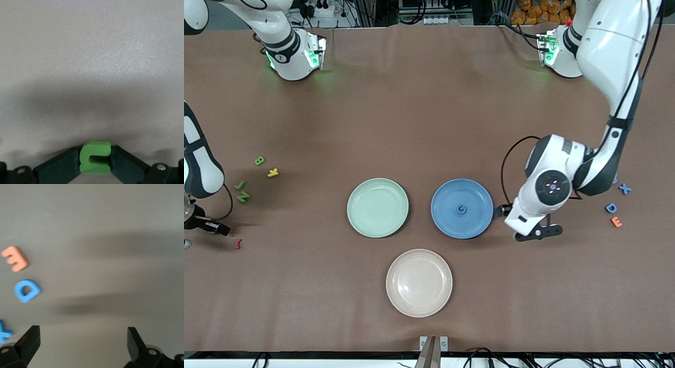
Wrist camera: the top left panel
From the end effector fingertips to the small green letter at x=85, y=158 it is 26 millimetres.
